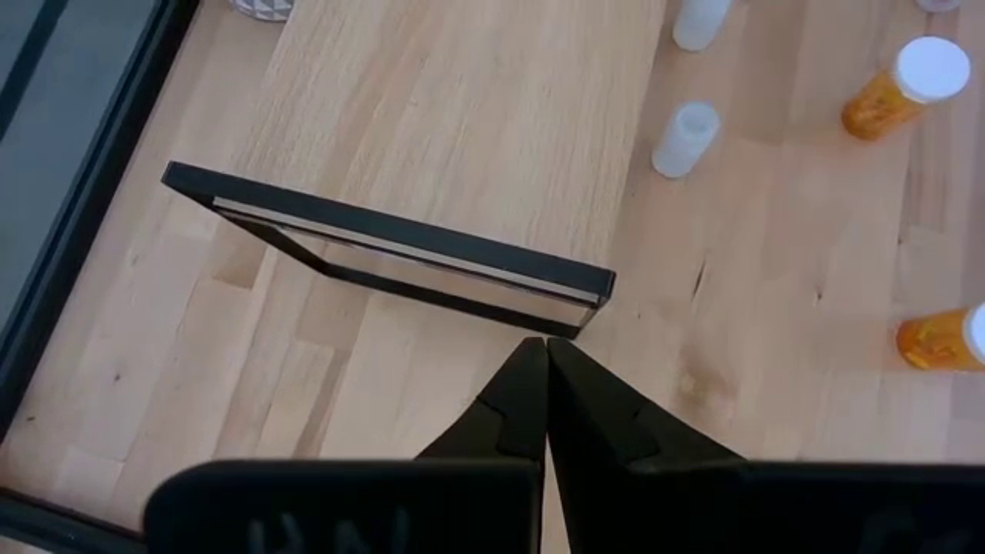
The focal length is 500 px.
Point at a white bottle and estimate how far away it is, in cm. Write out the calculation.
Position in the image: (693, 128)
Edge pixels: (662, 174), (708, 103)
Span in pixels = √((708 − 662)² + (174 − 103)²) = 85 px
True span ≈ 6.2 cm
Distance from the camera = focal length × true span ÷ span in pixels = 500 × 6.2 ÷ 85 = 36.5 cm
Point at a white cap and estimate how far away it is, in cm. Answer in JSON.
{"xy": [931, 60], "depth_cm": 33.0}
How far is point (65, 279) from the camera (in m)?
0.392
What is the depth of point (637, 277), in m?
0.376
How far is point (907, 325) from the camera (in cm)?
35.6
